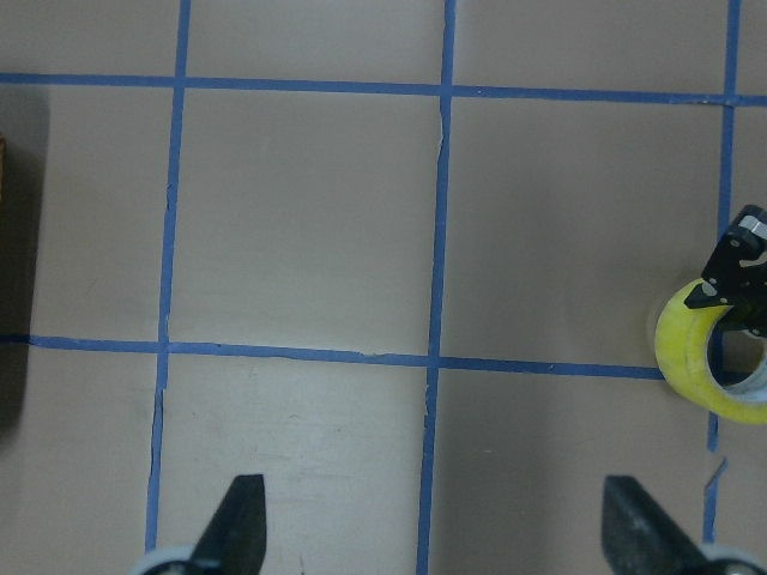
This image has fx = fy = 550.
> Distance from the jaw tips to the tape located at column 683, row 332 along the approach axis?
26 cm
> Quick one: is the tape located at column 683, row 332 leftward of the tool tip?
No
